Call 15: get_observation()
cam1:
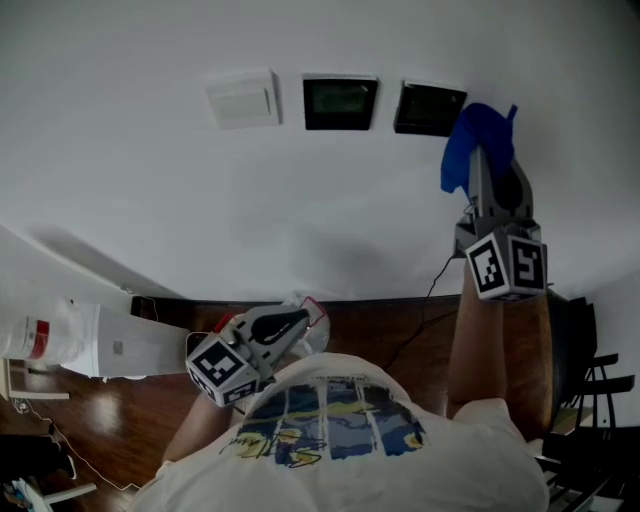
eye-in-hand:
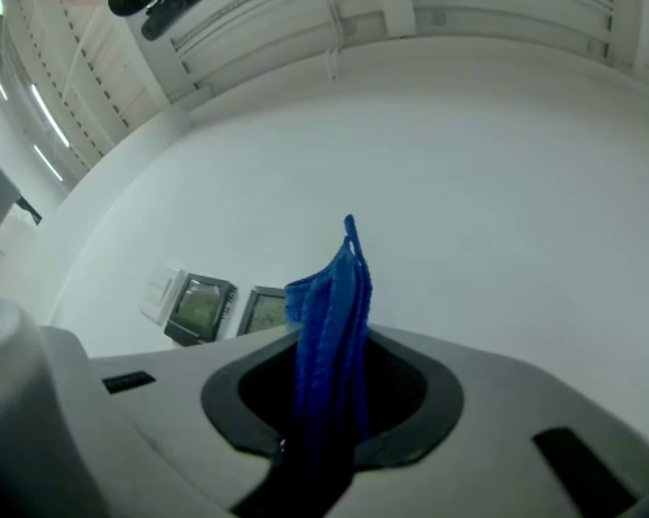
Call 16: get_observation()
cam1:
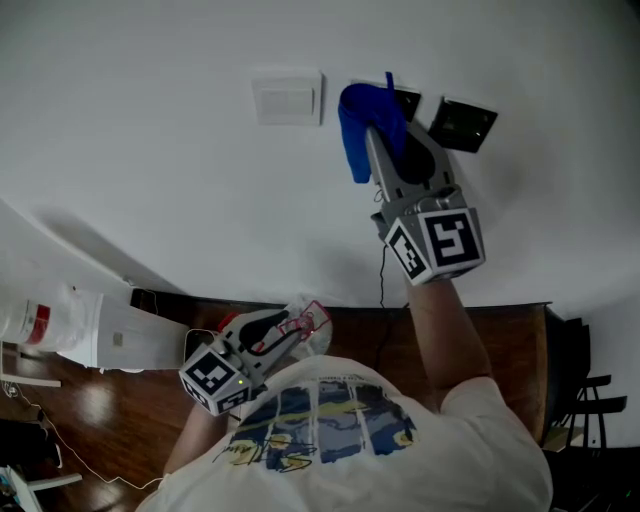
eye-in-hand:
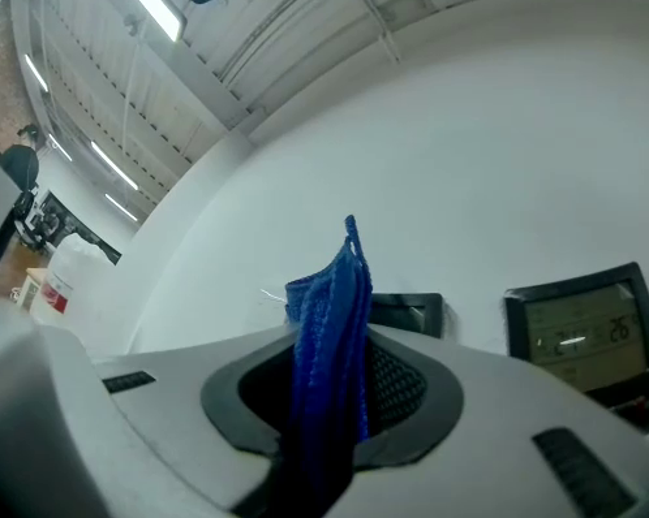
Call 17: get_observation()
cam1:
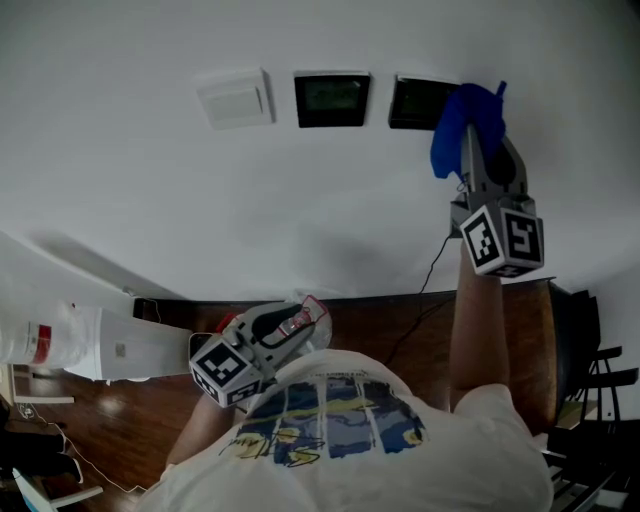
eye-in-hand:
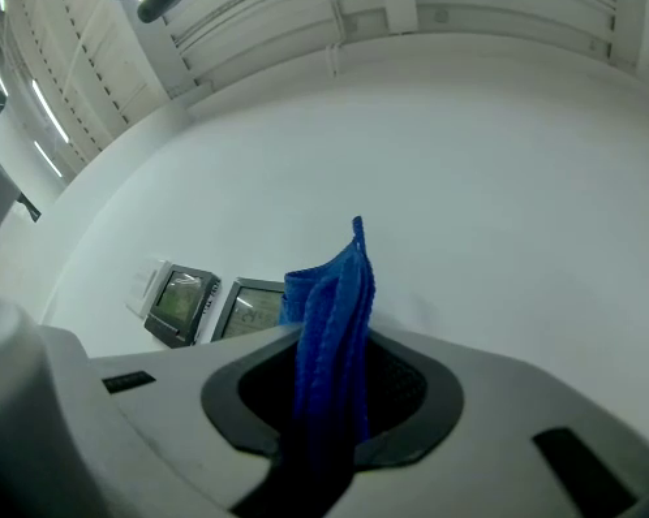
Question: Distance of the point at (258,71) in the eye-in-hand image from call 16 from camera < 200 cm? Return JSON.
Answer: {"answer": true}

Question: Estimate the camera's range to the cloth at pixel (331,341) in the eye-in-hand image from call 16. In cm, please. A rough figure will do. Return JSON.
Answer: {"answer_cm": 8}

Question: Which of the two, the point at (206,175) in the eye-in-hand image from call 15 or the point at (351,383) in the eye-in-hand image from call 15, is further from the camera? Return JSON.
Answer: {"answer": "point at (206,175) in the eye-in-hand image from call 15"}

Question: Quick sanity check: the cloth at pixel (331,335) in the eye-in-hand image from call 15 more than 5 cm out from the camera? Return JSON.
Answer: {"answer": true}

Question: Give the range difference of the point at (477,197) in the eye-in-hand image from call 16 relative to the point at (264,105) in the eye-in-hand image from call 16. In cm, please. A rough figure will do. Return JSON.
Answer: {"answer_cm": -120}

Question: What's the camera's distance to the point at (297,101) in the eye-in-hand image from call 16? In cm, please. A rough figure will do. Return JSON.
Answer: {"answer_cm": 97}

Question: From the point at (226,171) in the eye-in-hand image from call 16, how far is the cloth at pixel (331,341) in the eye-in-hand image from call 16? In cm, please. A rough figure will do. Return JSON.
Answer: {"answer_cm": 150}

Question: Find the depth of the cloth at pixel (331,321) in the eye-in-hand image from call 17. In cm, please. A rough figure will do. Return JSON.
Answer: {"answer_cm": 8}

